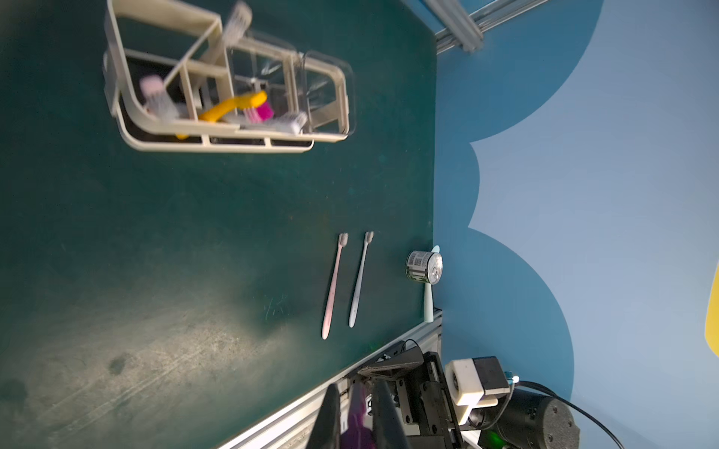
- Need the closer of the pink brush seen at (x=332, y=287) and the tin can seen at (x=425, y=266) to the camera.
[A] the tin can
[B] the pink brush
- [B]
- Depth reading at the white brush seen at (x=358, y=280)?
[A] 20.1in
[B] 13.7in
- [A]
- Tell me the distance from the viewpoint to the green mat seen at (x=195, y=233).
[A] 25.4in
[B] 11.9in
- [B]
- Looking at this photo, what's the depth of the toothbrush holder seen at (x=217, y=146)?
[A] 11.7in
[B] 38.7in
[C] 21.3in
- [A]
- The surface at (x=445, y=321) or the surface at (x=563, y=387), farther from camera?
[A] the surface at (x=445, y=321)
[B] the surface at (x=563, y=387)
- [A]
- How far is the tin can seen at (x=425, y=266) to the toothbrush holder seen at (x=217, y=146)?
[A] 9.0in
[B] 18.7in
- [B]
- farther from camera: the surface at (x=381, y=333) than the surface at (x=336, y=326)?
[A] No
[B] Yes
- [B]
